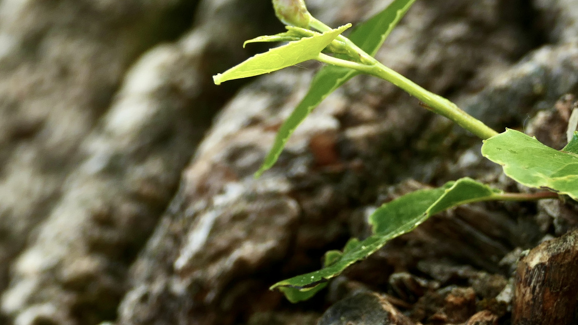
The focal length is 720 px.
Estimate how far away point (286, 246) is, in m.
0.19
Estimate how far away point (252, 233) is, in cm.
19.5
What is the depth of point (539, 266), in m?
0.14
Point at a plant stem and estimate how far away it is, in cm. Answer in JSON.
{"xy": [406, 86], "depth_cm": 14.2}
